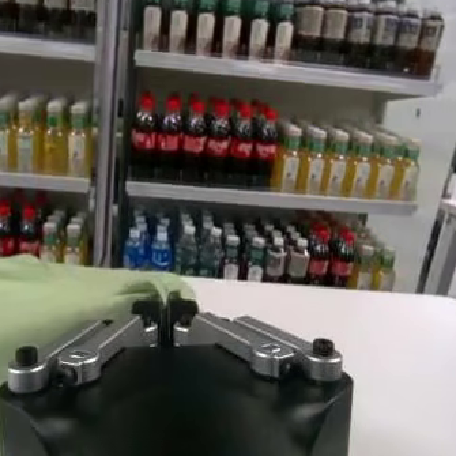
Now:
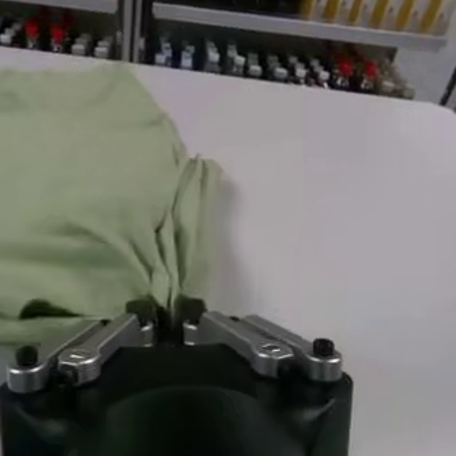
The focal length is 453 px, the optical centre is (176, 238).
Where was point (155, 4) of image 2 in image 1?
[128, 183]
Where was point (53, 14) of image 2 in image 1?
[27, 194]
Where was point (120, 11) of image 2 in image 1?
[93, 190]
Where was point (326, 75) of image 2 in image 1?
[304, 242]
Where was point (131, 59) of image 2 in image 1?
[105, 235]
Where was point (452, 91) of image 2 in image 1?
[435, 252]
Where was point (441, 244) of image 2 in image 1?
out of view
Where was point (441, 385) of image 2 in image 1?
out of view
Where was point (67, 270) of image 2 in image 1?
out of view
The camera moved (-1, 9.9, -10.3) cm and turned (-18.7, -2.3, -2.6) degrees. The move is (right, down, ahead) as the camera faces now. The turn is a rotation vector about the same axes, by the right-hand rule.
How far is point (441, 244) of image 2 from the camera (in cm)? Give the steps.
Match in image 1: out of view, so can't triangulate
Depth by eye: about 34.9 cm
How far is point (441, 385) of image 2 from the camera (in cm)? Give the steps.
Match in image 1: out of view, so can't triangulate
Depth by eye: about 23.8 cm
